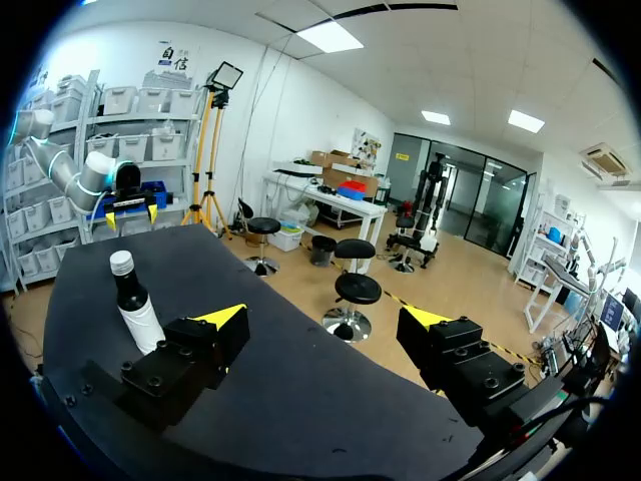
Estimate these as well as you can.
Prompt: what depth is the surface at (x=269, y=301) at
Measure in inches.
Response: 19.1

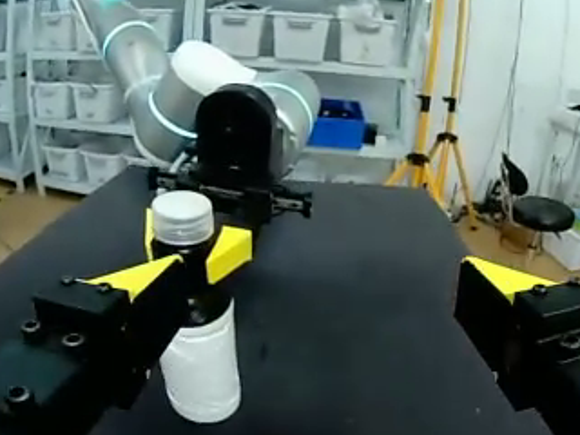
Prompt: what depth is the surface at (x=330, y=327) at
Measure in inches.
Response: 16.9

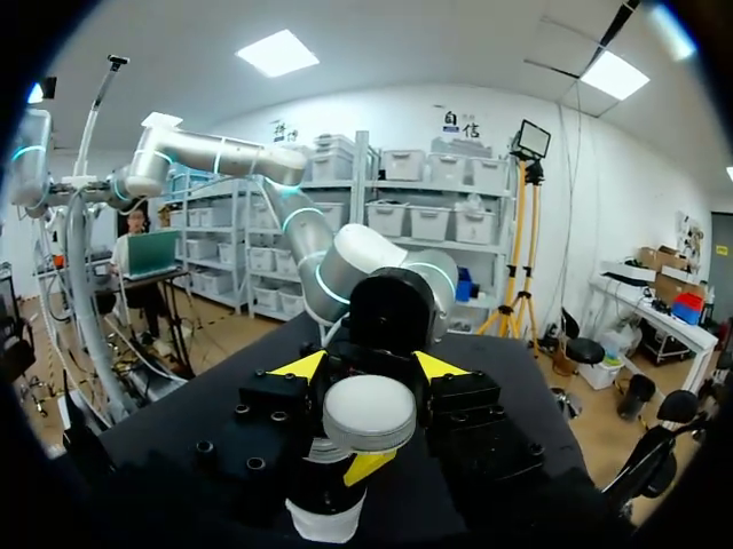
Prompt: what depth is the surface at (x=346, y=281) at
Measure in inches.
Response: 13.9

